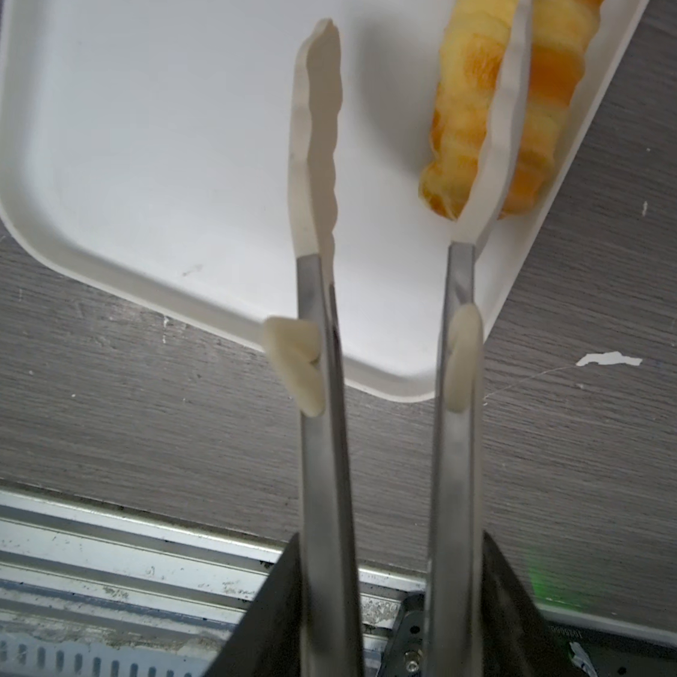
### If this photo were mirrored left to right, would the part of the white tray at [139, 119] end up on the right half? Return JSON.
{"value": "yes"}

### Pushed sideways the long way to the frame's border, which border does the long yellow croissant at [476, 35] hit, right or left? Return JSON.
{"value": "left"}

